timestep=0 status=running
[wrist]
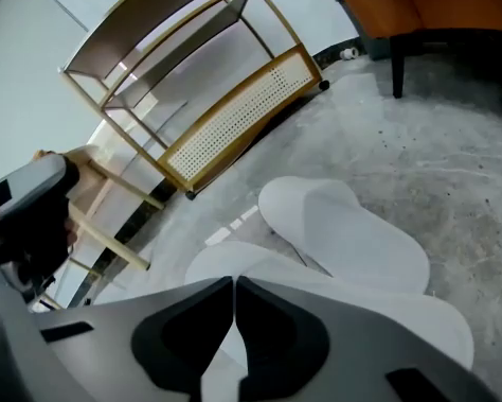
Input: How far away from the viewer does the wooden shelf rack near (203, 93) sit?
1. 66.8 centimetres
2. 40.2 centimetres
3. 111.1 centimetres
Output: 1
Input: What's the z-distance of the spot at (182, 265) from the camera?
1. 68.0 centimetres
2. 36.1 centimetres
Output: 2
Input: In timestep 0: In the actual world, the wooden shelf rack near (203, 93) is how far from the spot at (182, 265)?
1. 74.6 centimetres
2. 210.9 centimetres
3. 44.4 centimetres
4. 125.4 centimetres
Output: 1
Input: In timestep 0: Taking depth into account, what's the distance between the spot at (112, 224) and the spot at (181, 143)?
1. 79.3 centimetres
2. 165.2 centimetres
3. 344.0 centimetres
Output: 1
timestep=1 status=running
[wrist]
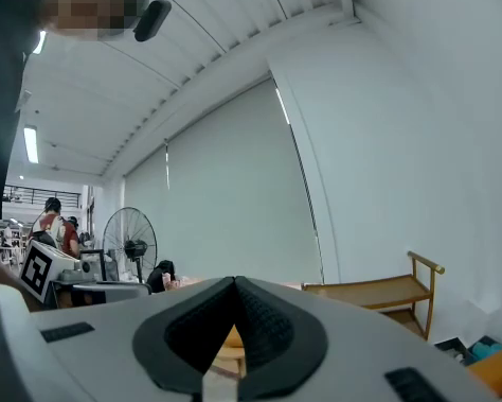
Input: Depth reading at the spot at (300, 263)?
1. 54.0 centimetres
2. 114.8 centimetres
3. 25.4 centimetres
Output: 2
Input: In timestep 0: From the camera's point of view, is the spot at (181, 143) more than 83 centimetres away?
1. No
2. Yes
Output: 1
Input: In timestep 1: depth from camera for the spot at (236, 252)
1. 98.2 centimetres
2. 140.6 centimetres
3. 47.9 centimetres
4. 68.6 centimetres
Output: 2
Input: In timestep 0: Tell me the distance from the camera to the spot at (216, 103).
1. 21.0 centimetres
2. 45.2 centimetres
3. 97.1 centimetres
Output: 2
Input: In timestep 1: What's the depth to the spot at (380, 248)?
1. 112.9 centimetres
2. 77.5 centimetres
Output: 2
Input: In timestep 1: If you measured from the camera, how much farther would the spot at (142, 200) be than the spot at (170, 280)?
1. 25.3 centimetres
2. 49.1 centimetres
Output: 2
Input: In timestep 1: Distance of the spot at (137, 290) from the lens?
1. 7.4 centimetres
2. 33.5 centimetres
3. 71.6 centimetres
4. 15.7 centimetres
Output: 4
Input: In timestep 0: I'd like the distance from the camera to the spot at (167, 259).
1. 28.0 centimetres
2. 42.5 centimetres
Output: 2
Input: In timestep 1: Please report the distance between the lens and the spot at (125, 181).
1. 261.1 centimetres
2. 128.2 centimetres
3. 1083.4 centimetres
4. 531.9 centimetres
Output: 1
